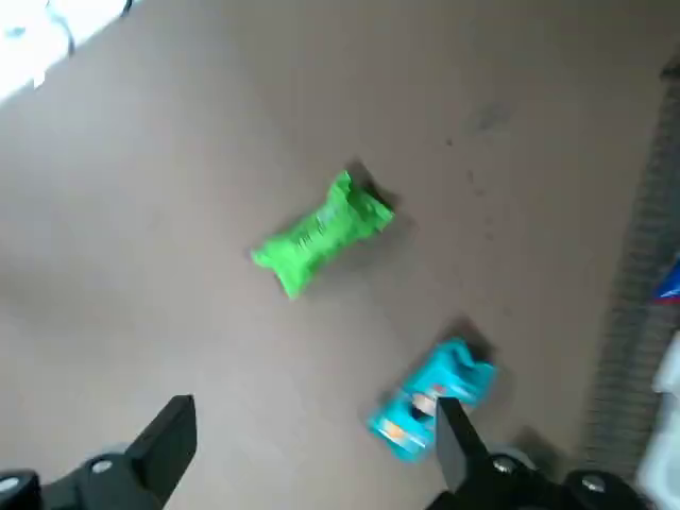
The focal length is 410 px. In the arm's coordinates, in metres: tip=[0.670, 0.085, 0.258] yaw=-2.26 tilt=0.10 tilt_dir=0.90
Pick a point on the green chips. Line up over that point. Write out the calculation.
Green chips: pixel (322, 232)
Going straight down, the gripper lands at: (359, 282)
Gap right in the picture ~ -0.028 m
Gap up in the picture ~ 0.052 m
Picture right, in the arm's axes = (cos(yaw), sin(yaw)) = (cos(-2.26), sin(-2.26)) = (-0.636, -0.772)
Picture up, in the arm's axes = (-sin(yaw), cos(yaw)) = (0.772, -0.636)
Move = gap right * picture right + gap up * picture up = -0.028 * (-0.636, -0.772) + 0.052 * (0.772, -0.636) = (0.058, -0.011) m
Goal = tip + move = (0.670, 0.085) + (0.058, -0.011) = (0.728, 0.074) m
Length of the move = sqrt(0.058**2 + (-0.011)**2) = 0.059 m
Already lined up (within 0.02 m)? 0.059 >= 0.02, so no
